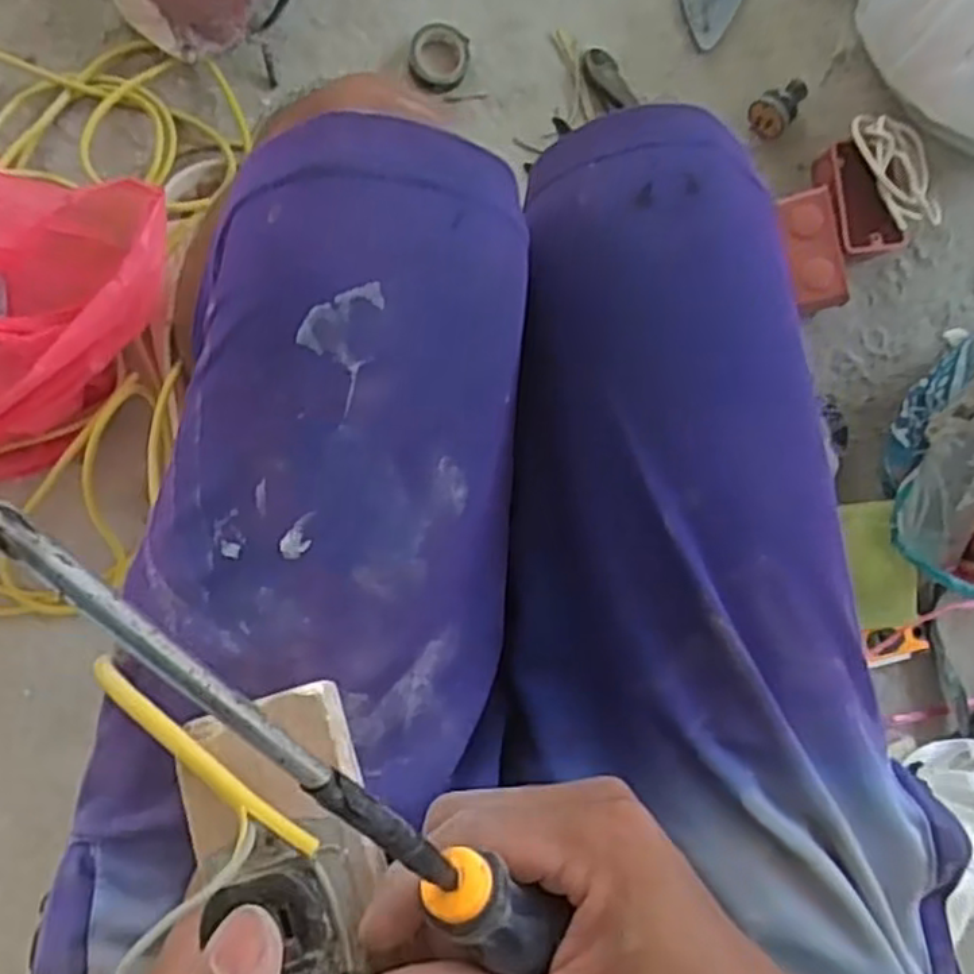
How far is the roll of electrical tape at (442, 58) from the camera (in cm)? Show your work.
Opposite edges: (438, 21), (438, 94)
True size ≈ 6.3 cm
Size in pixels = 94 - 21 = 73 px
Focal length ≈ 900 px
Depth = focal length × true size / size in pixels = 900 × 6.3 / 73 = 77.7 cm
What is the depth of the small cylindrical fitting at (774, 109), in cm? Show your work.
Opposite edges: (752, 132), (804, 81)
True size ≈ 6.6 cm
Size in pixels = √((804 - 752)² + (132 - 81)²) = 73 px
Depth = focal length × true size / size in pixels = 900 × 6.6 / 73 = 81.4 cm
